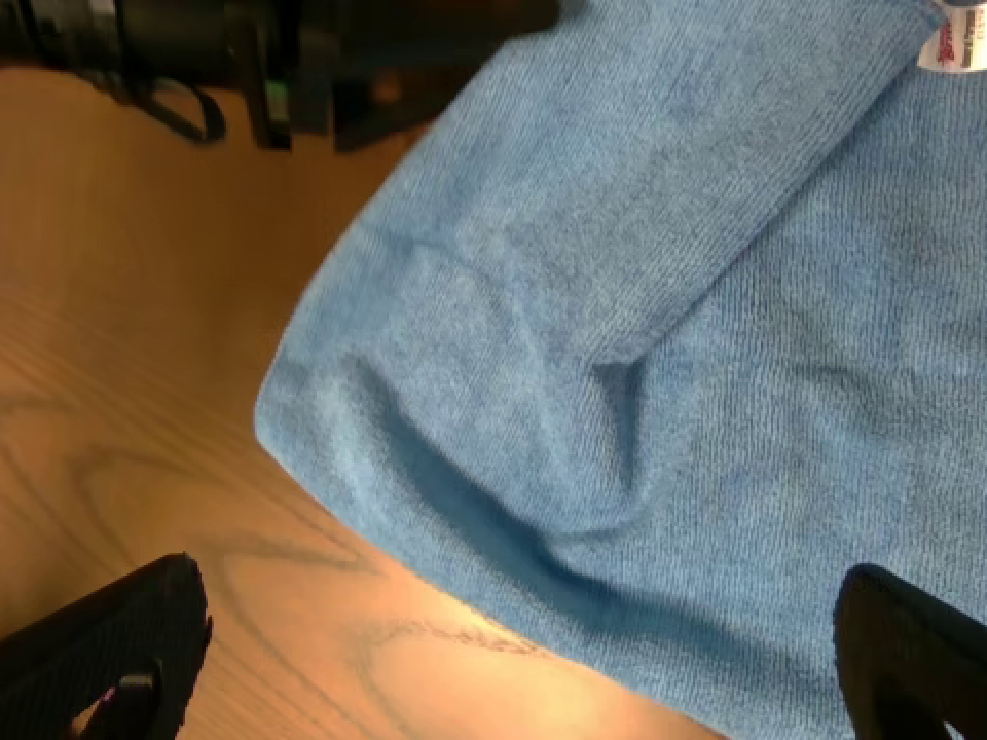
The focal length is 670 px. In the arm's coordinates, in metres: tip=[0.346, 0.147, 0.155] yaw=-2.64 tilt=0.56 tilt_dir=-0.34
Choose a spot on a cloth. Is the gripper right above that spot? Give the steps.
Cloth: at (650, 393)
Going straight down, the gripper lands at: (684, 454)
Offset right in the image ≈ -0.013 m
Offset up in the image ≈ 0.022 m
Image right, in the arm's axes = (cos(yaw), sin(yaw)) = (cos(-2.64), sin(-2.64)) = (-0.877, -0.481)
Image up, in the arm's axes = (-sin(yaw), cos(yaw)) = (0.481, -0.877)
Move = offset right × image right + offset up × image up = -0.013 × (-0.877, -0.481) + 0.022 × (0.481, -0.877) = (0.022, -0.013) m
Target = tip + move = (0.346, 0.147) + (0.022, -0.013) = (0.368, 0.134) m
Distance to move = √(0.022² + (-0.013)²) = 0.026 m
Lined up (within 0.02 m)? 0.026 ≥ 0.02, so no
